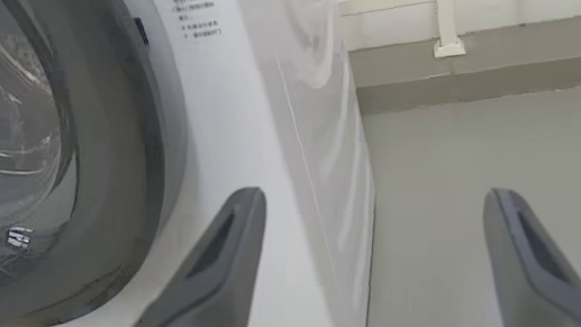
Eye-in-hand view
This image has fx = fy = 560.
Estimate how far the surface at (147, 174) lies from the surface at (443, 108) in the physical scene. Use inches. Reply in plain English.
The surface at (443, 108) and the surface at (147, 174) sit about 33.4 in from each other.
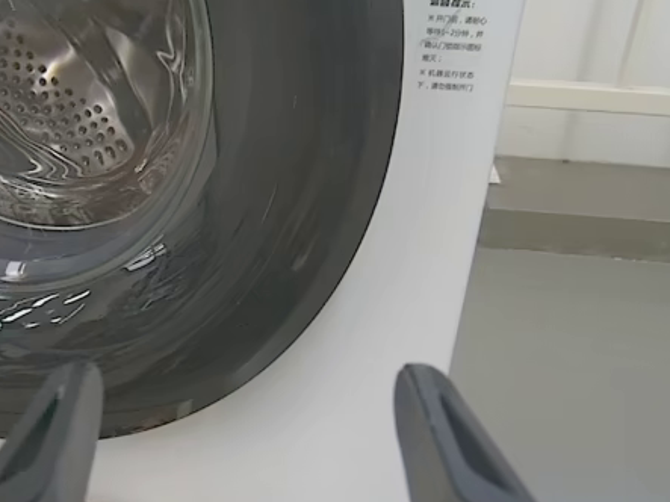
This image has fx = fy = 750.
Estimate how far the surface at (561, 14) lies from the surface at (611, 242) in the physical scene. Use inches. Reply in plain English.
The surface at (611, 242) and the surface at (561, 14) sit about 13.8 in from each other.
